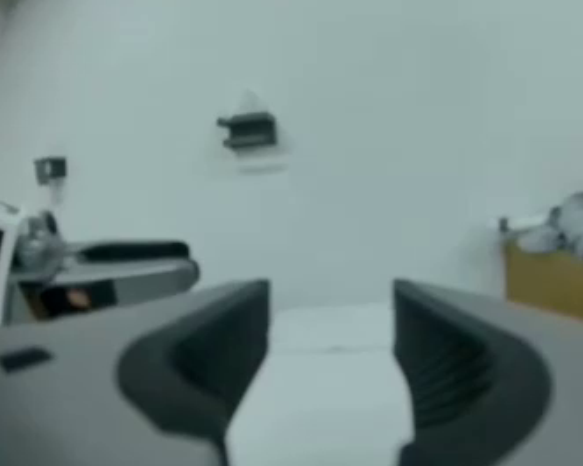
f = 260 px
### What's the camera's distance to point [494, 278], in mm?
Point [494, 278] sits about 795mm away.

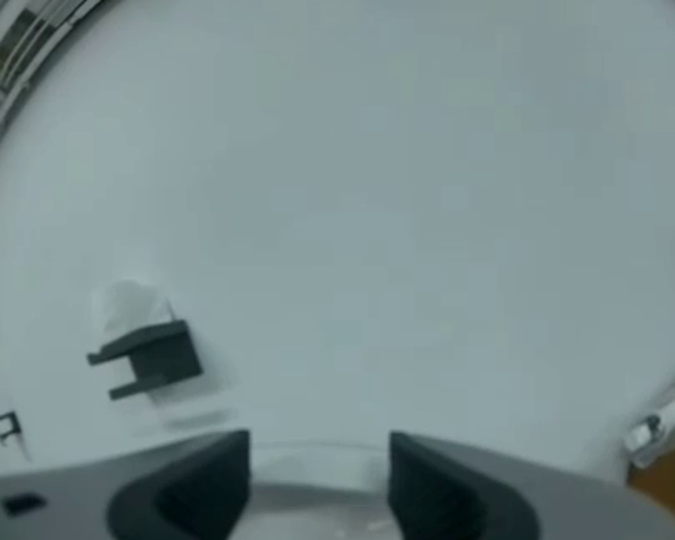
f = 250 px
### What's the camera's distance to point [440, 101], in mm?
Point [440, 101] sits about 364mm away.

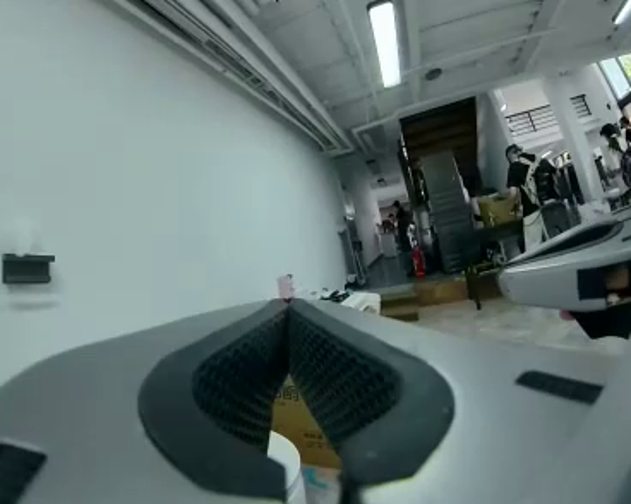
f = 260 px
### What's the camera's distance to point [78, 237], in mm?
Point [78, 237] sits about 800mm away.

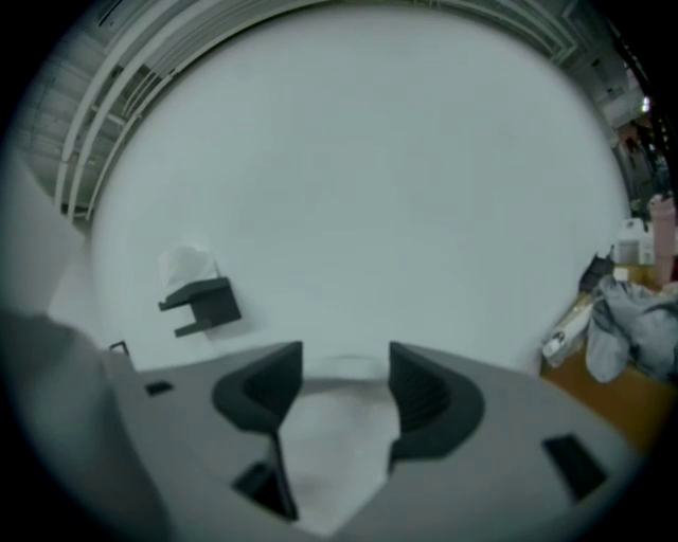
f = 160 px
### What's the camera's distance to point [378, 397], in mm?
Point [378, 397] sits about 290mm away.

